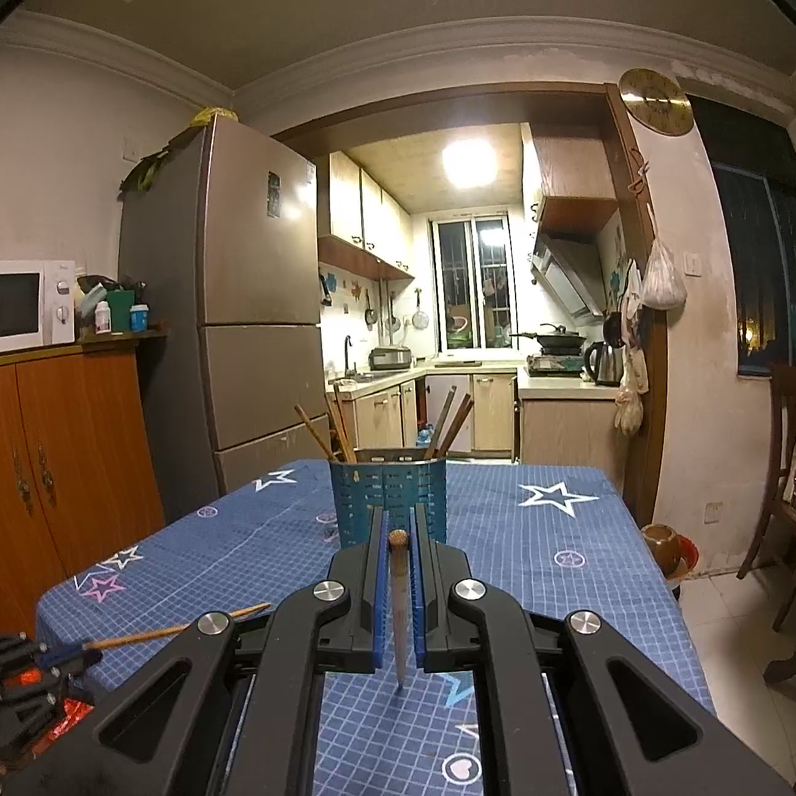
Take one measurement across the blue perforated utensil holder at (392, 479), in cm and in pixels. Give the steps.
Real size ≈ 14.6 cm
Opposite edges: (334, 499), (446, 493)
Size in pixels = √((446 - 334)² + (499 - 493)²) = 112 px
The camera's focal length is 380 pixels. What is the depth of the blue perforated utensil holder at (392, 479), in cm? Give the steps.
Distance = focal length × real size / size in pixels = 380 × 14.6 / 112 = 49.5 cm
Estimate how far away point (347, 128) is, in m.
1.402
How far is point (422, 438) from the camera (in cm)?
295.8
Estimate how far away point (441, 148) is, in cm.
205.3
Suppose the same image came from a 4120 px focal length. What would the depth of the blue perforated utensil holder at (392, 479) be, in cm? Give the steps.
Distance = focal length × real size / size in pixels = 4120 × 14.6 / 112 = 537.1 cm
